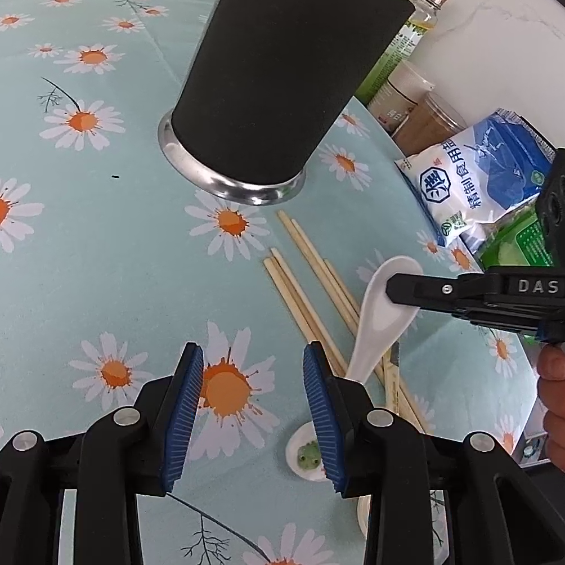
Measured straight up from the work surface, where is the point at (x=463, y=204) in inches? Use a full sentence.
Measured up from the work surface, the point at (x=463, y=204) is at 1.3 inches.
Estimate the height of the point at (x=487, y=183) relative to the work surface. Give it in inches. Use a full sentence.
Measured up from the work surface, the point at (x=487, y=183) is at 2.6 inches.
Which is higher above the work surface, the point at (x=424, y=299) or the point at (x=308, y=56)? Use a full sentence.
Of the point at (x=424, y=299) and the point at (x=308, y=56), the point at (x=308, y=56) is higher.
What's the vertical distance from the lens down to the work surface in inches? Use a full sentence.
The camera is 6.3 inches above the work surface.
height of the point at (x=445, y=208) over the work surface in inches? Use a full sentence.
The point at (x=445, y=208) is 0.9 inches above the work surface.
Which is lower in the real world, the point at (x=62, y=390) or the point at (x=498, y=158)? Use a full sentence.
The one that's lower is the point at (x=62, y=390).
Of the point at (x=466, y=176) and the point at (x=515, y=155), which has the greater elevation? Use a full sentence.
The one that's higher is the point at (x=515, y=155).
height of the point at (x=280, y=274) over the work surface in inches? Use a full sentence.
Relative to the work surface, the height of the point at (x=280, y=274) is 0.0 inches.
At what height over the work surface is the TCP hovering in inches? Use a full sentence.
The tool tip's height over the work surface is 1.7 inches.
